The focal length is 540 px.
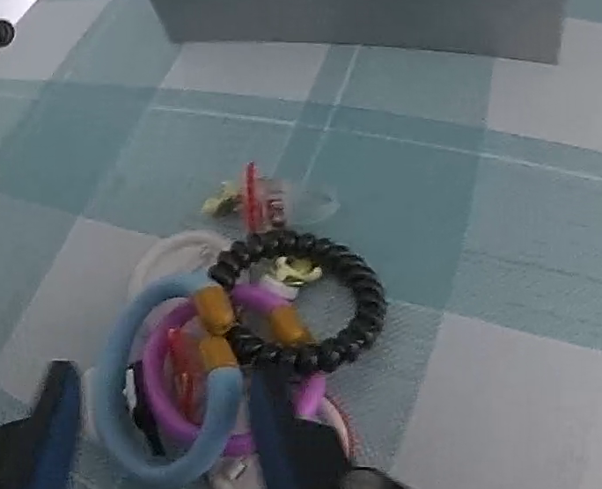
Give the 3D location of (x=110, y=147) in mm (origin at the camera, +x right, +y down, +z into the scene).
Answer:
(-80, -42, 218)

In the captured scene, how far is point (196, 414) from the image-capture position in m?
0.137

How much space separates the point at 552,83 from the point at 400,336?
117 mm

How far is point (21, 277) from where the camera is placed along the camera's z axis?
190mm

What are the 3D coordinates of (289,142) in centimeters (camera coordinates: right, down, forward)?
(-0.3, -3.8, 19.9)

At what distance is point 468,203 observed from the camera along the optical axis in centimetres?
17.2

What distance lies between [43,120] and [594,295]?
24.4cm

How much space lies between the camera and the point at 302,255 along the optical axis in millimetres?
167

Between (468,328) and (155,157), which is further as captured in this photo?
(155,157)

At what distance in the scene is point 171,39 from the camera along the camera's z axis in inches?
9.64

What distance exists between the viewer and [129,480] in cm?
14.4

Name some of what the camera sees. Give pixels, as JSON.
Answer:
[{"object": "light blue ring", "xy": [120, 358]}]

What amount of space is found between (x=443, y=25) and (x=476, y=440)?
149 millimetres

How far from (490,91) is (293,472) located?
0.161 metres

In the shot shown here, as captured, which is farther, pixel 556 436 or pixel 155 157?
pixel 155 157

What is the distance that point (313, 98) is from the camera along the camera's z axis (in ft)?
0.684

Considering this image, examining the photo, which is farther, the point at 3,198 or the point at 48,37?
the point at 48,37

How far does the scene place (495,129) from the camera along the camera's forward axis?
184 mm
